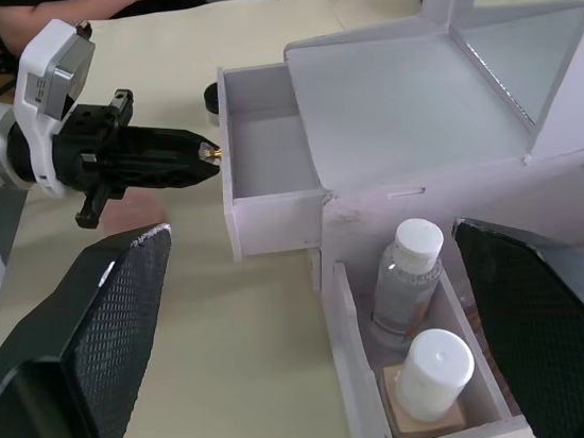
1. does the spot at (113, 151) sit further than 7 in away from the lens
Yes
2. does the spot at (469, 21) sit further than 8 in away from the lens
Yes
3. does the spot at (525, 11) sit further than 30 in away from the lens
No
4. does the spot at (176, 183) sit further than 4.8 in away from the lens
Yes
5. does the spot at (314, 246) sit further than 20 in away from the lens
No
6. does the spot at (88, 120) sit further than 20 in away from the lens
No
